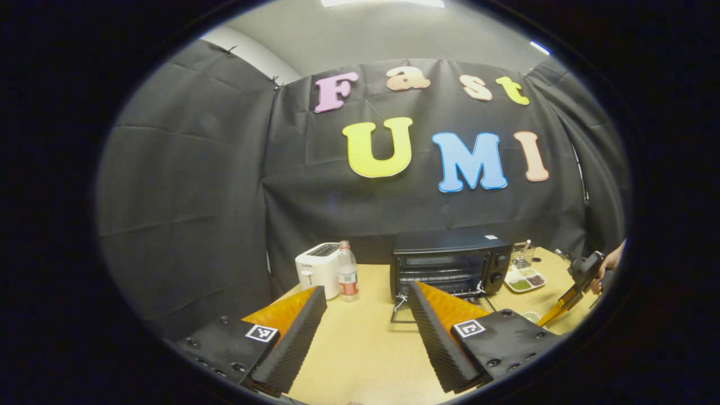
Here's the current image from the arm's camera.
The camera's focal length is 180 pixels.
1. Between the spot at pixel (324, 337) and the spot at pixel (277, 232), which is nearer the lens?
The spot at pixel (324, 337)
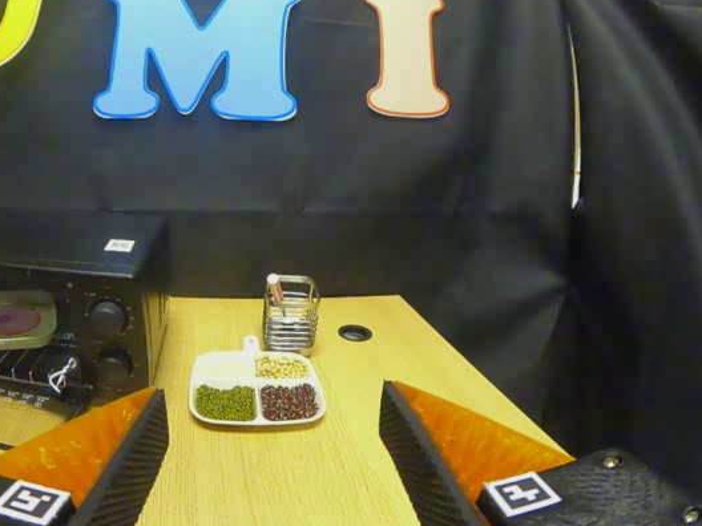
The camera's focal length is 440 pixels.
2. Between the spot at pixel (208, 420) and the spot at pixel (193, 24), which is nearer the lens?
The spot at pixel (208, 420)
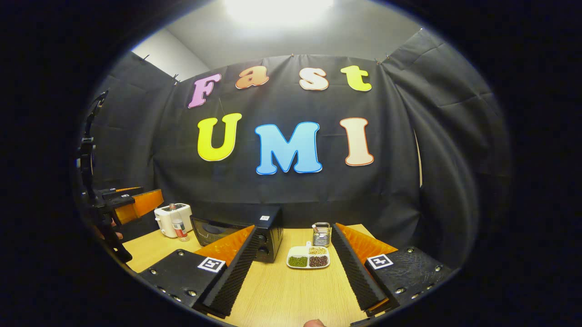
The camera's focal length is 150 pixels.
3. Between the spot at pixel (378, 222) and the spot at pixel (211, 74), which is nearer the lens?
The spot at pixel (378, 222)
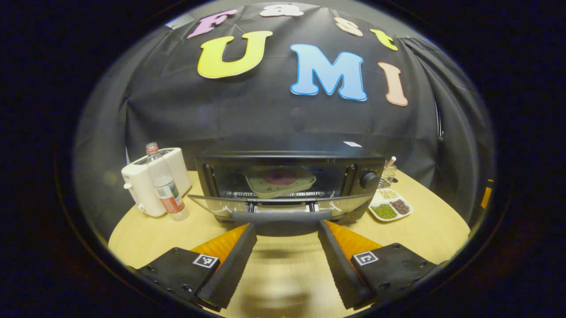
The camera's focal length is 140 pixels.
4. Between the spot at pixel (292, 83) and the spot at pixel (395, 152), which is nearer the lens?
The spot at pixel (292, 83)
